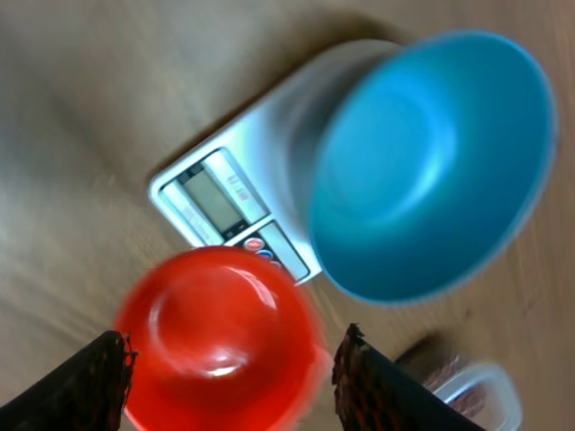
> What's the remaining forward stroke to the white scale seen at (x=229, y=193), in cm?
About 19.1 cm.
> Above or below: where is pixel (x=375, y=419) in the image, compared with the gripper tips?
Below.
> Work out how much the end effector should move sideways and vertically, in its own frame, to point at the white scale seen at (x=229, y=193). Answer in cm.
Left by 0.6 cm, down by 3.7 cm.
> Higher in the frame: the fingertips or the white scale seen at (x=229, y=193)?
The white scale seen at (x=229, y=193).
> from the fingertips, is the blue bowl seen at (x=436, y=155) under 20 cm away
no
